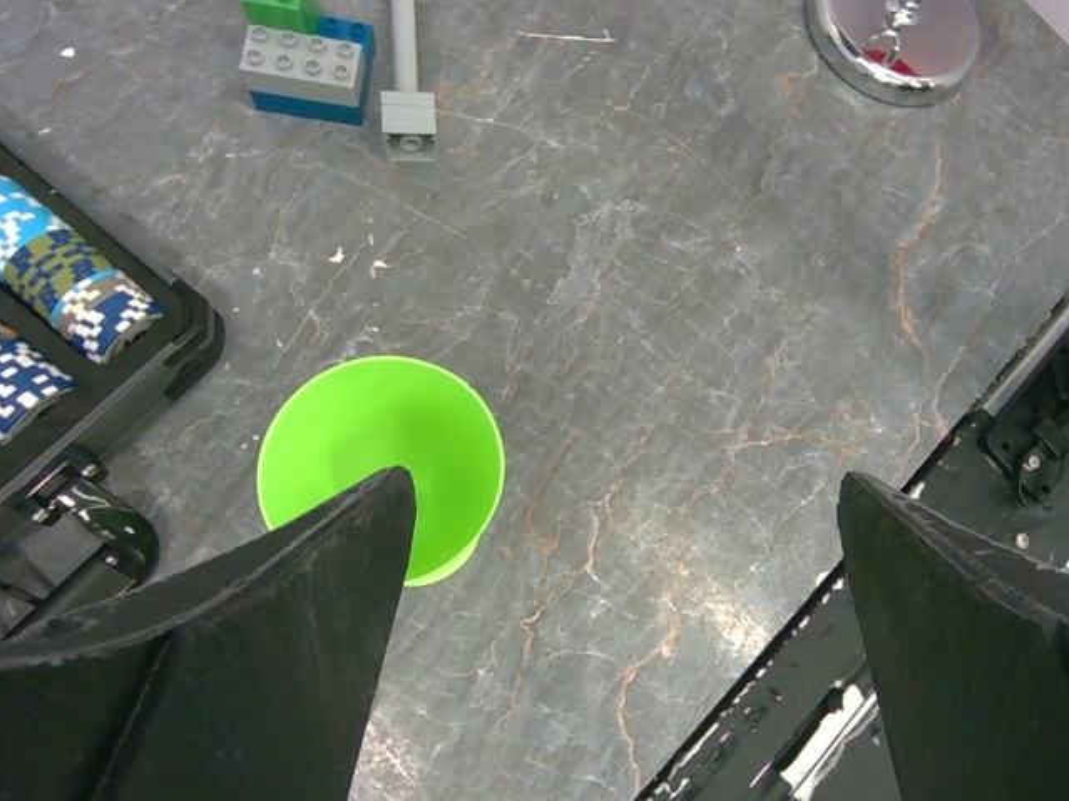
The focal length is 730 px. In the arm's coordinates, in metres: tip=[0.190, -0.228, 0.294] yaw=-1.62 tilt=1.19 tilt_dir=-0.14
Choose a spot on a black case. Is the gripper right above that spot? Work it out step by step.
Black case: at (29, 479)
Where the gripper would land: (535, 579)
Gap right in the picture ≈ -0.234 m
Gap up in the picture ≈ 0.040 m
Picture right, in the arm's axes = (cos(yaw), sin(yaw)) = (cos(-1.62), sin(-1.62)) = (-0.049, -0.999)
Picture up, in the arm's axes = (-sin(yaw), cos(yaw)) = (0.999, -0.049)
Move = gap right × picture right + gap up × picture up = -0.234 × (-0.049, -0.999) + 0.040 × (0.999, -0.049) = (0.051, 0.232) m
Target = tip + move = (0.190, -0.228) + (0.051, 0.232) = (0.241, 0.004) m
Distance to move = √(0.051² + 0.232²) = 0.238 m
Lined up (within 0.02 m)? 0.238 ≥ 0.02, so no
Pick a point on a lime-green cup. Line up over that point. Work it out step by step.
Lime-green cup: at (383, 412)
Where the gripper would land: (535, 579)
Gap right in the picture ≈ -0.073 m
Gap up in the picture ≈ 0.059 m
Picture right, in the arm's axes = (cos(yaw), sin(yaw)) = (cos(-1.62), sin(-1.62)) = (-0.049, -0.999)
Picture up, in the arm's axes = (-sin(yaw), cos(yaw)) = (0.999, -0.049)
Move = gap right × picture right + gap up × picture up = -0.073 × (-0.049, -0.999) + 0.059 × (0.999, -0.049) = (0.063, 0.070) m
Target = tip + move = (0.190, -0.228) + (0.063, 0.070) = (0.253, -0.158) m
Distance to move = √(0.063² + 0.070²) = 0.094 m
Lined up before moving (within 0.02 m)? 0.094 ≥ 0.02, so no
